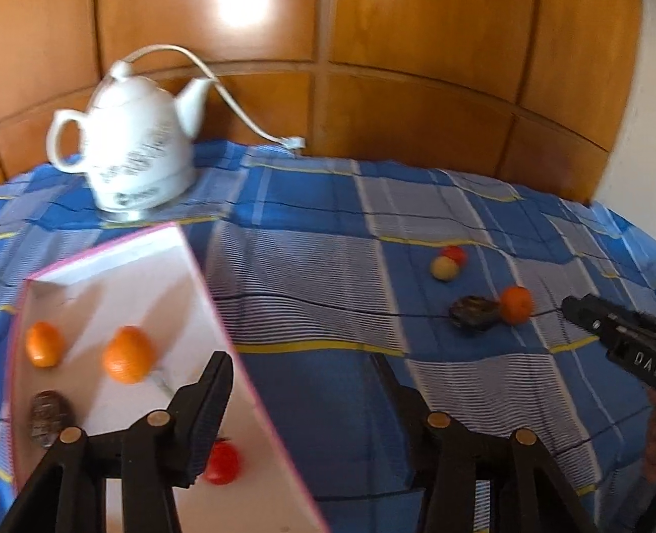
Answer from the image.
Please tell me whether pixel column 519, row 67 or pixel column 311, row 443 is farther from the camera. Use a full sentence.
Comparing pixel column 311, row 443 and pixel column 519, row 67, the more distant object is pixel column 519, row 67.
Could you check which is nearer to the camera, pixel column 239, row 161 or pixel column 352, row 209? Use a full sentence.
Of pixel column 239, row 161 and pixel column 352, row 209, the camera is closer to pixel column 352, row 209.
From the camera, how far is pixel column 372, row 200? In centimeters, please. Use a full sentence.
The distance between the camera and pixel column 372, row 200 comes out to 40.5 centimeters.
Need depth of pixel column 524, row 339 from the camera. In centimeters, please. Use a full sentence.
Measured from the camera, pixel column 524, row 339 is 26.0 centimeters away.
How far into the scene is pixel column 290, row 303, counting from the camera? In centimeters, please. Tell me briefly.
The scene depth at pixel column 290, row 303 is 25.8 centimeters.
